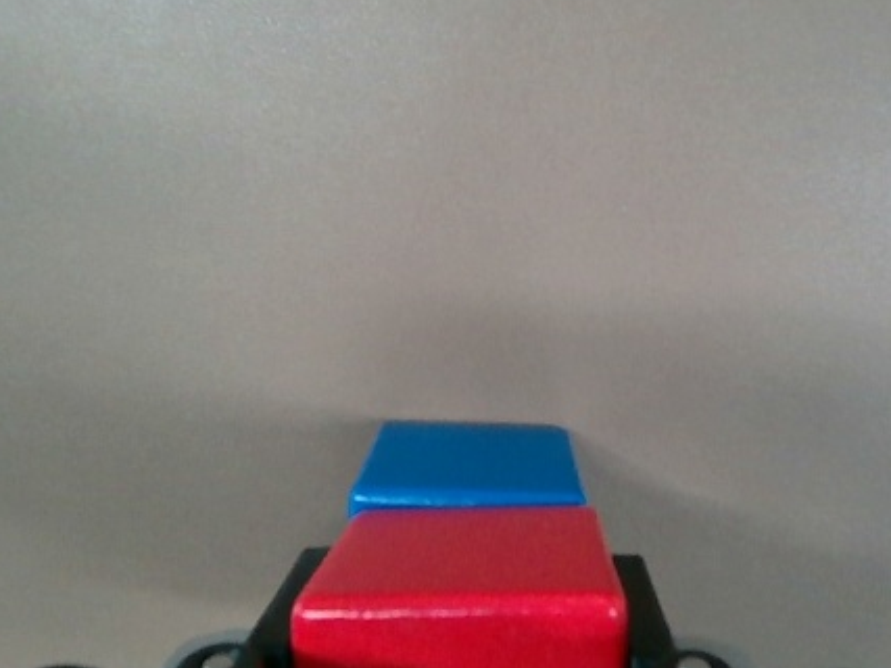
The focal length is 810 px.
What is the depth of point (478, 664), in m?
0.125
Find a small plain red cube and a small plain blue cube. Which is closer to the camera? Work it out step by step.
Small plain red cube: pixel (455, 664), depth ≈ 12.5 cm
Small plain blue cube: pixel (468, 468), depth ≈ 18.3 cm
Comparison: 12.5 < 18.3
Closer: small plain red cube
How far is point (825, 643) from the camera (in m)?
0.225
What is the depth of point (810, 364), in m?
0.213
